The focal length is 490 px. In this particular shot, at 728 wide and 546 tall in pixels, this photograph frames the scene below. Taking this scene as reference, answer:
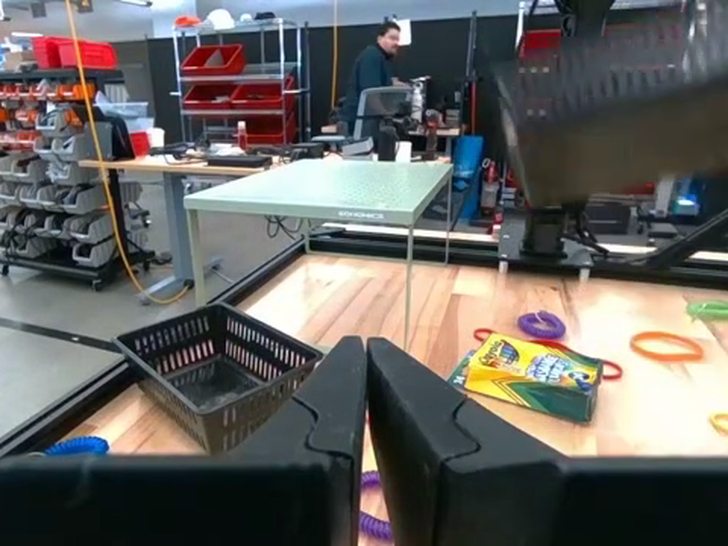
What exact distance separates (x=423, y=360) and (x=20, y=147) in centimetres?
306.3

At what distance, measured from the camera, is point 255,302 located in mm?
614

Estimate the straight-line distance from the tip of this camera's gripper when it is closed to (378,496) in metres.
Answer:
0.242

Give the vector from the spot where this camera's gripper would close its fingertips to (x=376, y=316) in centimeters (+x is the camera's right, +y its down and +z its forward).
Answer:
(1.3, 3.1, 47.5)

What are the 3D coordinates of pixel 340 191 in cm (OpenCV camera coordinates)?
(-2.6, -8.4, 50.8)

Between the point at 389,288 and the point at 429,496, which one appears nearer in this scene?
the point at 429,496

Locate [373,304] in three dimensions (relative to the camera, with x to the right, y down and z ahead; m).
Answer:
(0.010, 0.039, 0.614)

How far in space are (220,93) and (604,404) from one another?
474.7 cm

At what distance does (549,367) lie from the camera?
433 mm

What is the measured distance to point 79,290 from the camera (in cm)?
272.0

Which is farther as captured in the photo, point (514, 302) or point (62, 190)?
point (62, 190)

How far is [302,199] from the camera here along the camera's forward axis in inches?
18.61

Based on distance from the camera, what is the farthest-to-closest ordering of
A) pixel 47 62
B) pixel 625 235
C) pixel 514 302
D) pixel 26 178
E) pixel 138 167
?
pixel 625 235
pixel 26 178
pixel 47 62
pixel 138 167
pixel 514 302

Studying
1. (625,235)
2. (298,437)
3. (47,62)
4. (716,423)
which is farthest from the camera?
(625,235)

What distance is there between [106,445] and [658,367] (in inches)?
19.19

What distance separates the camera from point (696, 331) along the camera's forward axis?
560 mm

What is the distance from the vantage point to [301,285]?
67.3cm

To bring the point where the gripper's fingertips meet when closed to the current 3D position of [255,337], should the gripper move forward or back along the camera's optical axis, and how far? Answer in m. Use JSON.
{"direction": "forward", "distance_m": 0.330}

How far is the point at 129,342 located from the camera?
1.343ft

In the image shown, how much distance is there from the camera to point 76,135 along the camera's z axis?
2.384m

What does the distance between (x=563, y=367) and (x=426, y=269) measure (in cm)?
32.5

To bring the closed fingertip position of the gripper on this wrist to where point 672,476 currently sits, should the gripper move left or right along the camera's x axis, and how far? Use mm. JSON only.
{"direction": "right", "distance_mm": 21}

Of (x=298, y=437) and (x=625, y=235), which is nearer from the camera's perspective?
(x=298, y=437)

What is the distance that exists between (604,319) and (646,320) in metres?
0.046

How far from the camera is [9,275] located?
9.622 feet

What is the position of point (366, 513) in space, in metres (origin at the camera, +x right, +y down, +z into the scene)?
(0.001, 0.148, 0.301)

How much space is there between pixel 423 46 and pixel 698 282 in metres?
3.642
